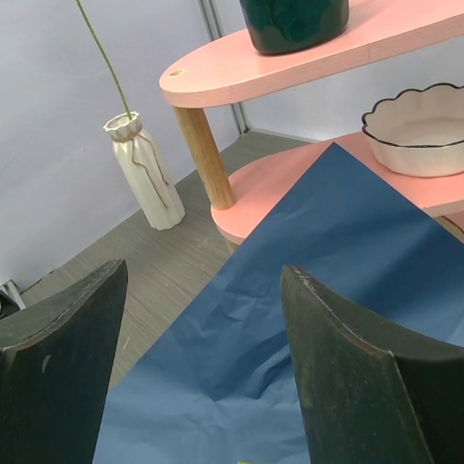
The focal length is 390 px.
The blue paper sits 488 mm from the camera.
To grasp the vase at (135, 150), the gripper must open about 75 mm.
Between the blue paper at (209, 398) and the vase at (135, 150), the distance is 443 mm.
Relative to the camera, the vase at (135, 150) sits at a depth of 715 mm.
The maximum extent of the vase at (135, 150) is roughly 243 mm.
